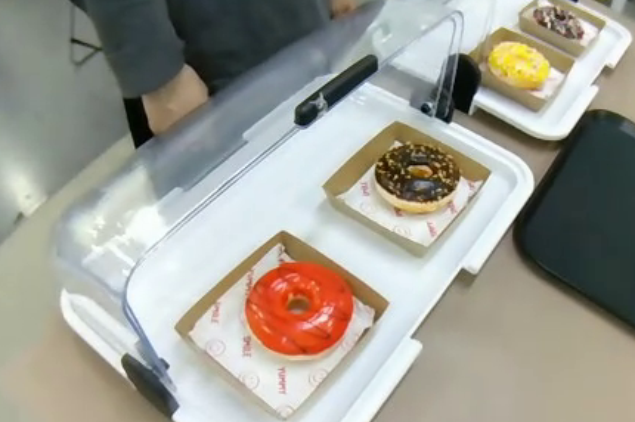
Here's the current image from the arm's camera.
1. Work out whether the yellow donut at column 516, row 64 or the chocolate donut at column 417, row 177 is the more distant one.
yellow donut
2. Before I do anything, I need to know how wide the chocolate donut at column 417, row 177 is. Use centimeters.
9.3
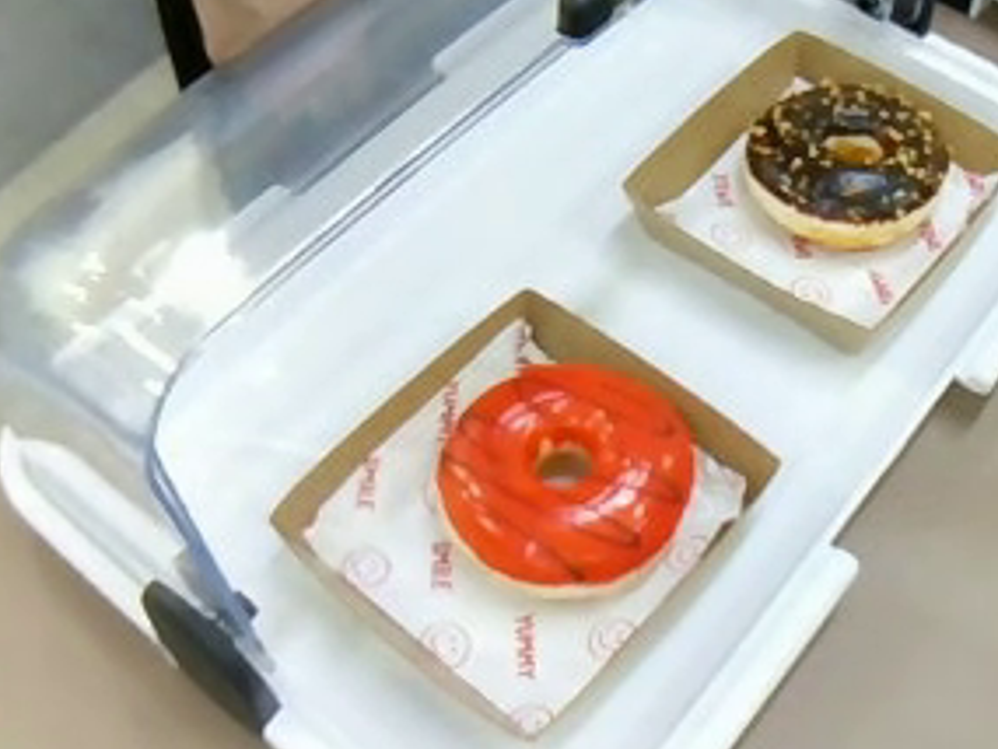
3. Work out whether the chocolate donut at column 842, row 159 or the red donut at column 569, row 463 is the more distant one.
chocolate donut
